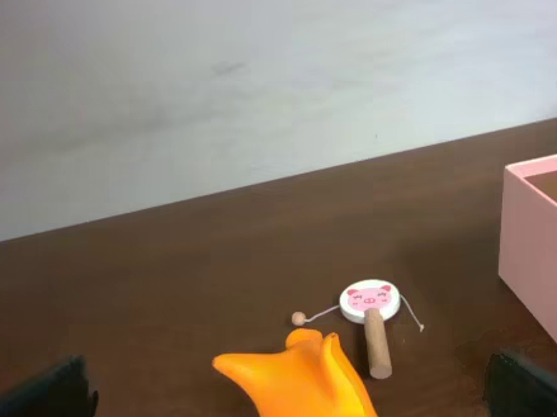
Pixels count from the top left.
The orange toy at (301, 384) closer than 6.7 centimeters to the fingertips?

No

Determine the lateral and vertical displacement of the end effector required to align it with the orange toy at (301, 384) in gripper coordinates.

Right by 0.5 centimeters, down by 10.3 centimeters

